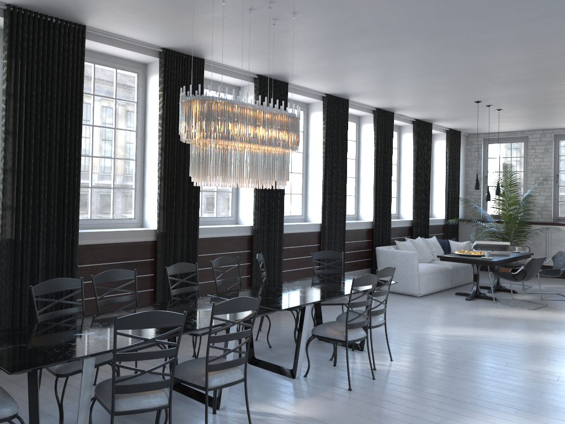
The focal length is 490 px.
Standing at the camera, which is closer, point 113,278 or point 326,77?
point 113,278

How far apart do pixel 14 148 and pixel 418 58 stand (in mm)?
4474

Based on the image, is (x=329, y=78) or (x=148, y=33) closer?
(x=148, y=33)

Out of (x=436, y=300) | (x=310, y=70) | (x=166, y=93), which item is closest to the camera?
(x=166, y=93)

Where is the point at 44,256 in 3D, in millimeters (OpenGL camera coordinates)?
(-2279, -613, -4681)

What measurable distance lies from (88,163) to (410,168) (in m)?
6.86

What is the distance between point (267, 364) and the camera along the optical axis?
4571mm

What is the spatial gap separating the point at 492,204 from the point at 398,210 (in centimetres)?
309

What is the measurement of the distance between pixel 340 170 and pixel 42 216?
485 centimetres

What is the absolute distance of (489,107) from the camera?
8.62 meters

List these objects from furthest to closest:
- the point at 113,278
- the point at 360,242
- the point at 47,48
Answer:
the point at 360,242 → the point at 47,48 → the point at 113,278

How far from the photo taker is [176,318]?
2817 millimetres

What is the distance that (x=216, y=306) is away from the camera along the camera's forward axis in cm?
304

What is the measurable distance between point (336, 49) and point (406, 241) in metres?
4.75

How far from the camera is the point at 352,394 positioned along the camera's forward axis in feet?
13.2

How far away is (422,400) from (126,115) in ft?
14.3

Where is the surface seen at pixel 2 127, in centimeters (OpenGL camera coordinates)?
(-253, 58, -443)

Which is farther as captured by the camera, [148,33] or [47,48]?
[148,33]

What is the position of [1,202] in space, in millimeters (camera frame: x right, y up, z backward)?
(-2535, -95, -4408)

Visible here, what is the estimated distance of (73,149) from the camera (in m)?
4.91

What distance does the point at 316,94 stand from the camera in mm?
7849

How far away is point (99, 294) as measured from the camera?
5.16m

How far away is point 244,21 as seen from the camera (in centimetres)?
476
